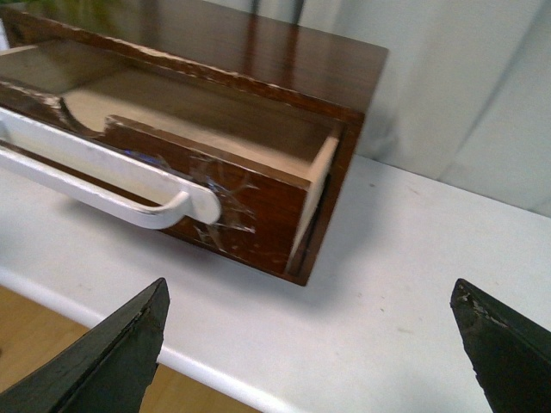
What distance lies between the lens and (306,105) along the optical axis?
26.7 cm

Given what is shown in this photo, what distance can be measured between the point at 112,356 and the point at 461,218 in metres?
0.586

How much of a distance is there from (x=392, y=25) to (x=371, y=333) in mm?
426

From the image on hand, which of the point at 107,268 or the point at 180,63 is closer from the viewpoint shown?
the point at 180,63

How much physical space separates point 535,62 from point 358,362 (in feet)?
1.504

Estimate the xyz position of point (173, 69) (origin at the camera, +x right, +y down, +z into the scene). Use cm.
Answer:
(-8.6, -11.9, 28.8)

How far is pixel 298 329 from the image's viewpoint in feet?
1.144

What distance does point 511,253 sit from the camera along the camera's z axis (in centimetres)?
50.3

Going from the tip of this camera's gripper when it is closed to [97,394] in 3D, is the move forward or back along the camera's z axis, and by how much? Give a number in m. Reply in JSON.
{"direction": "back", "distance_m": 0.031}

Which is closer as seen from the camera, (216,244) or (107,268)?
(216,244)

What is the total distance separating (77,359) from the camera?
0.069 m

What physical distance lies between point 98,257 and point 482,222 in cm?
55.9

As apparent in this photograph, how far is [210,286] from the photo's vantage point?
1.215 ft

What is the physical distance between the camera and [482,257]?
0.486 metres

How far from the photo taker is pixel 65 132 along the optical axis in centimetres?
23.6

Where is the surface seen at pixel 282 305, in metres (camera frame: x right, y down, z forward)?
(0.007, 0.101, 0.368)

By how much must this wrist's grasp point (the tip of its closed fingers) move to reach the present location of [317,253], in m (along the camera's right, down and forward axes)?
(0.035, 0.022, 0.256)

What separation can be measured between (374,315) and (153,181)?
0.278m

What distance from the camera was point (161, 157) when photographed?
8.65 inches

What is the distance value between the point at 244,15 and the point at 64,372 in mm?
514

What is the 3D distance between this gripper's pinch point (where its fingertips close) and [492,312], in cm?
4.8

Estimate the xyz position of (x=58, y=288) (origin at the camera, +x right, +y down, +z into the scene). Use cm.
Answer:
(-21.6, 7.8, 33.8)

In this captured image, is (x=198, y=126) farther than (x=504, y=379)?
Yes

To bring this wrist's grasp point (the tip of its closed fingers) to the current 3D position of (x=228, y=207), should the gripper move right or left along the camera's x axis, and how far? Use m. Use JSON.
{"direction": "left", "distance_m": 0.038}

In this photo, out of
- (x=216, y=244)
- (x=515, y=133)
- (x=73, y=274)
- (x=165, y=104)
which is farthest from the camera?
(x=515, y=133)

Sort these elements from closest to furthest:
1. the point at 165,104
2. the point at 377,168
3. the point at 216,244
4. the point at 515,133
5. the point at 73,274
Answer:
1. the point at 216,244
2. the point at 73,274
3. the point at 165,104
4. the point at 515,133
5. the point at 377,168

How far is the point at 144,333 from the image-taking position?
0.085m
